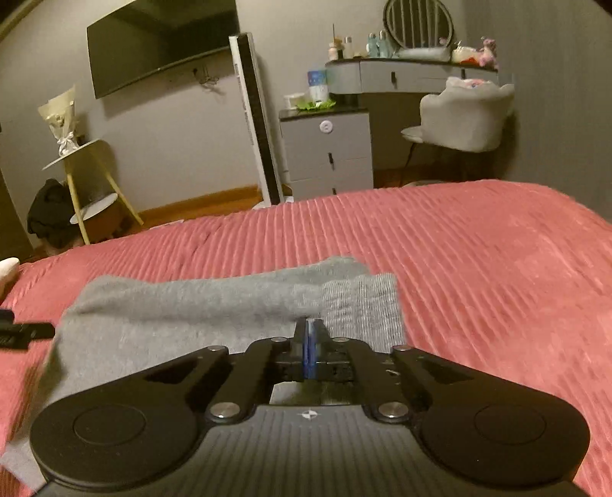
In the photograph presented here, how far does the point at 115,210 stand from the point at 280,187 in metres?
1.161

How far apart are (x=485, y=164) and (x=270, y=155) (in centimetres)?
120.7

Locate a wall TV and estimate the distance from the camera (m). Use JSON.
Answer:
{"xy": [161, 42], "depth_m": 1.110}

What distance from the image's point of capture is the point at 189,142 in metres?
1.571

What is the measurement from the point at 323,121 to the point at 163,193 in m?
1.192

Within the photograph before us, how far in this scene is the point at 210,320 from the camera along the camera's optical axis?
21.4 cm

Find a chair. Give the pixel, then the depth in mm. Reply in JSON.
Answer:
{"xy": [463, 119], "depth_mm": 1005}

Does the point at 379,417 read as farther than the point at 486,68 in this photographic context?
No

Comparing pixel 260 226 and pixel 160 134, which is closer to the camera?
pixel 260 226

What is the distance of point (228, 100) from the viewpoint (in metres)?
1.464

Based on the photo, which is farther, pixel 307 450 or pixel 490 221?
pixel 490 221

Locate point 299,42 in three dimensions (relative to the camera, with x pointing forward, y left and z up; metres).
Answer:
(1.234, 0.073, 1.212)

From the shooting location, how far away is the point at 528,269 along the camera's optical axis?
0.962ft

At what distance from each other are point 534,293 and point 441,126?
42.73 inches

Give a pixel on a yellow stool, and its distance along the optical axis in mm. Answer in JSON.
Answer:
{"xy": [95, 208], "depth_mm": 1461}

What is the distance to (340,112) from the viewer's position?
3.883 feet

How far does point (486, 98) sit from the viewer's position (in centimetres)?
89.9

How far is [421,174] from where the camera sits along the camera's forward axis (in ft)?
5.169

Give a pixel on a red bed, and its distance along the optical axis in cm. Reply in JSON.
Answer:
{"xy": [478, 268], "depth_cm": 30.9}

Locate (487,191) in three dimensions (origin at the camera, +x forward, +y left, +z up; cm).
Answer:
(46.1, -33.1, 13.8)

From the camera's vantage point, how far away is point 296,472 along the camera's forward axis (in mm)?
41
